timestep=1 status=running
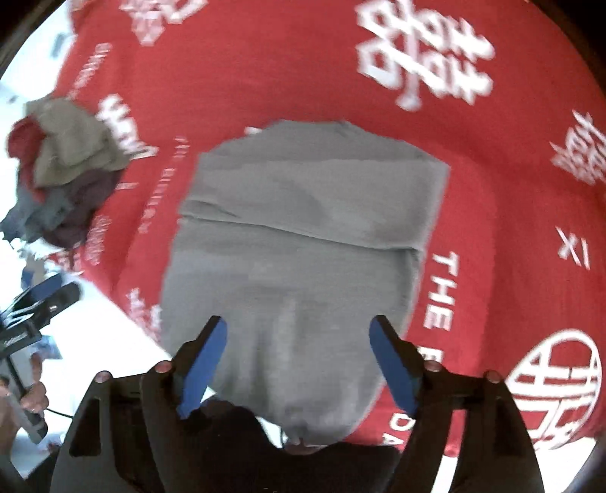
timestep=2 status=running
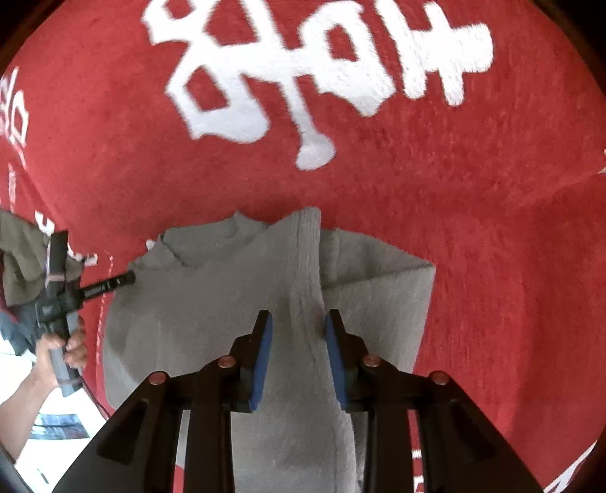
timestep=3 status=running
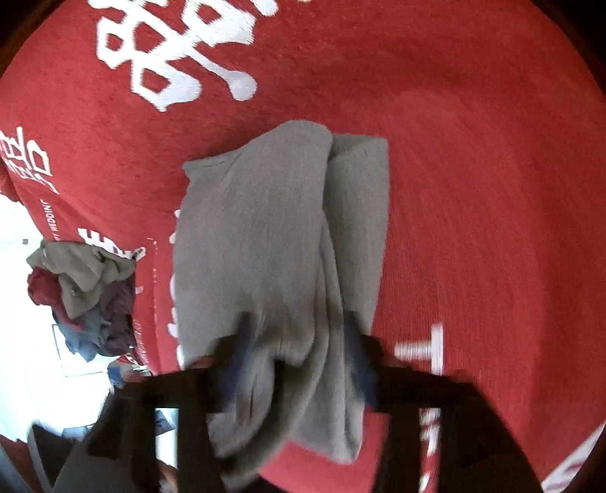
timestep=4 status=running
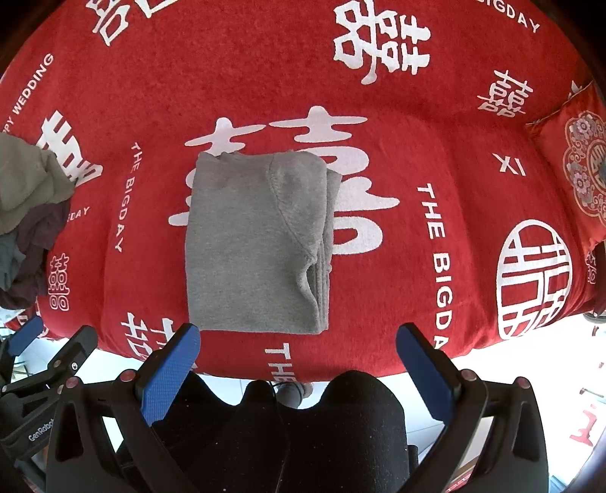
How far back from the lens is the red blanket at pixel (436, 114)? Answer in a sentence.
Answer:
Looking through the camera, the red blanket at pixel (436, 114) is about 14.5 in away.
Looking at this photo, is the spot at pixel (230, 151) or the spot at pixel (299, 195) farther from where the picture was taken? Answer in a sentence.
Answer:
Given the spot at pixel (230, 151) and the spot at pixel (299, 195), the farther one from the lens is the spot at pixel (230, 151).
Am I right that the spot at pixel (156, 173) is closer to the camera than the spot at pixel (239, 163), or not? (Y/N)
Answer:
N
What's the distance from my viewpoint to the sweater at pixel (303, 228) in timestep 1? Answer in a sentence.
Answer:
Seen from the camera, the sweater at pixel (303, 228) in timestep 1 lies at a depth of 12.9 in.
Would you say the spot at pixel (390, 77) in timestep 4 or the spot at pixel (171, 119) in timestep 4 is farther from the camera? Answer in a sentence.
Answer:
Of the spot at pixel (390, 77) in timestep 4 and the spot at pixel (171, 119) in timestep 4, the one with the larger depth is the spot at pixel (171, 119) in timestep 4.
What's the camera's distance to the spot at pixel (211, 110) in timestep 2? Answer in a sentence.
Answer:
In camera coordinates, the spot at pixel (211, 110) in timestep 2 has a depth of 4.4 in.
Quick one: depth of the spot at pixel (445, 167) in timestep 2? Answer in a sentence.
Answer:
The image puts the spot at pixel (445, 167) in timestep 2 at a depth of 4.6 in.
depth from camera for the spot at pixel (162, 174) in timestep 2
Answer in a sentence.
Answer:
Seen from the camera, the spot at pixel (162, 174) in timestep 2 lies at a depth of 6.7 in.
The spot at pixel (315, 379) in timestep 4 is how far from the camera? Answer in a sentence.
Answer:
The distance from the camera to the spot at pixel (315, 379) in timestep 4 is 14.2 in.
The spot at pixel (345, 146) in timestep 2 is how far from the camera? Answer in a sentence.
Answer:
The z-distance from the camera to the spot at pixel (345, 146) in timestep 2 is 4.9 in.
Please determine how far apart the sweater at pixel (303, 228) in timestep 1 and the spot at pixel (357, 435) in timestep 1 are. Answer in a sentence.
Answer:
From the sweater at pixel (303, 228) in timestep 1 to the spot at pixel (357, 435) in timestep 1 it is 12.8 in.
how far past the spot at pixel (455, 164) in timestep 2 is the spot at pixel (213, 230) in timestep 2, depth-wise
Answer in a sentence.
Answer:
Seen from the camera, the spot at pixel (213, 230) in timestep 2 lies further off than the spot at pixel (455, 164) in timestep 2 by about 5.4 in.
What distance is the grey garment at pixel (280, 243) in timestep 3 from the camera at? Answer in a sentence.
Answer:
The depth of the grey garment at pixel (280, 243) in timestep 3 is 5.8 in.
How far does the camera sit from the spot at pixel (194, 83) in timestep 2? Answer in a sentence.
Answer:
Along the camera's viewing axis, the spot at pixel (194, 83) in timestep 2 is 3.8 in out.
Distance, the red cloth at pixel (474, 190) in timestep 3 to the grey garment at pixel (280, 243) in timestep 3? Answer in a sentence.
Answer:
The Euclidean distance from the red cloth at pixel (474, 190) in timestep 3 to the grey garment at pixel (280, 243) in timestep 3 measures 5.3 in.
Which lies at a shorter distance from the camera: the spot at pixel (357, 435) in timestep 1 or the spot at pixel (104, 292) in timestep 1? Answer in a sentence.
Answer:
Comparing how far the spot at pixel (357, 435) in timestep 1 and the spot at pixel (104, 292) in timestep 1 are from the camera, the nearer is the spot at pixel (357, 435) in timestep 1.
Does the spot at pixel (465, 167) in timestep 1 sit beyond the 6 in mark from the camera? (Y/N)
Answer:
Y
